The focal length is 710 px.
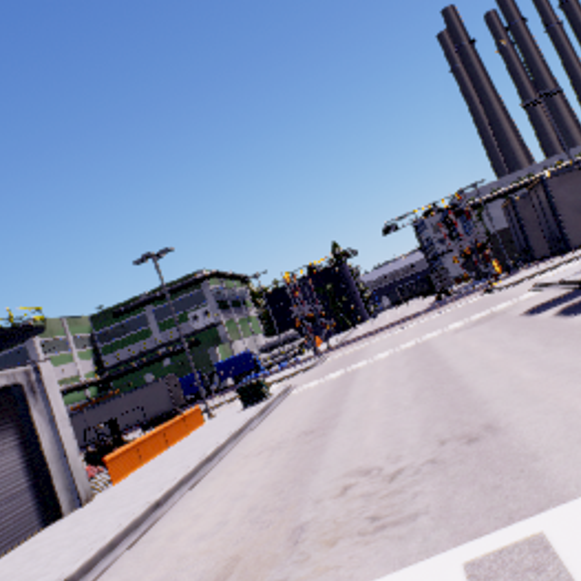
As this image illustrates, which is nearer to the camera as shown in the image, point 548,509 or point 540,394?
point 548,509

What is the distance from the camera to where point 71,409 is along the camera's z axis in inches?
3068

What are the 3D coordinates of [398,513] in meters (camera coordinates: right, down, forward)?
(1.50, 2.90, 10.02)

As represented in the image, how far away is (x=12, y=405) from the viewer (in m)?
23.5

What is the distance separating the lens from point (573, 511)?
750 centimetres

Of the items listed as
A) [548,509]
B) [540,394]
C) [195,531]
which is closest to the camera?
[548,509]

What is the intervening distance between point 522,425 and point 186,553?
6126mm

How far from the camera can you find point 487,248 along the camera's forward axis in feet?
203

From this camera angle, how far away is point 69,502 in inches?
954

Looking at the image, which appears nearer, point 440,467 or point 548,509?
point 548,509

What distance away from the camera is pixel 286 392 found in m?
40.7

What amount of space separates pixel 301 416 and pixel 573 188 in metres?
12.6

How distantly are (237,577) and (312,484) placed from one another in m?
3.96

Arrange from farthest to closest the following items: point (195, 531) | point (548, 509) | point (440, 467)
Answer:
point (195, 531) → point (440, 467) → point (548, 509)

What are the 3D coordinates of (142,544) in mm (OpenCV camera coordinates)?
(-2945, 4998, 15571)

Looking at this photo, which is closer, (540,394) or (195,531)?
(540,394)

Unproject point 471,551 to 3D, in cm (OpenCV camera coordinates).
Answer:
(189, 260, 768)

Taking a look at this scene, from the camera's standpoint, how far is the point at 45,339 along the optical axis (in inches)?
3215

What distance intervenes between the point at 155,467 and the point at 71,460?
3570 millimetres

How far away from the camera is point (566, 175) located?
78.4ft

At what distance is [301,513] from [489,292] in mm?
47796

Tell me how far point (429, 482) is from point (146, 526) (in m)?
8.39

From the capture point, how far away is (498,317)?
32.8m
